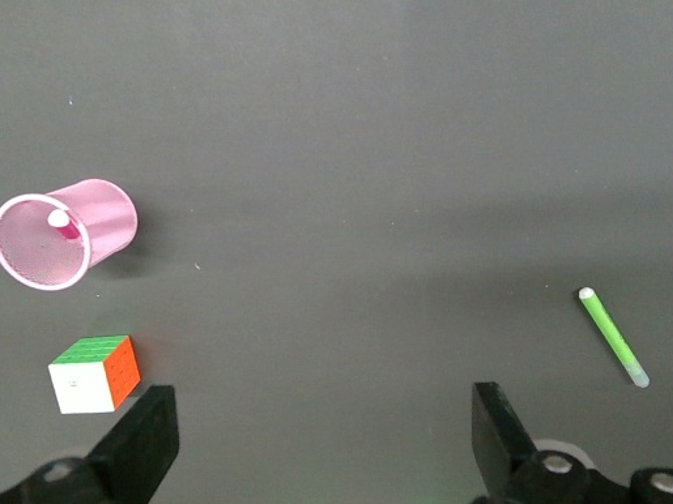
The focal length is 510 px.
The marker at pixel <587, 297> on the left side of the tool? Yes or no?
no
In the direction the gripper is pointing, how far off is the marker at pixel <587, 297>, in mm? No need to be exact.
353 millimeters.
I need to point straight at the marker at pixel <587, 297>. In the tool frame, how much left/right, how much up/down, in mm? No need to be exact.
246 millimeters to the right, then 43 millimeters down.
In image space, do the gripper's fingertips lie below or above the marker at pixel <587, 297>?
Below.
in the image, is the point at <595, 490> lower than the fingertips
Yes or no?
Yes.
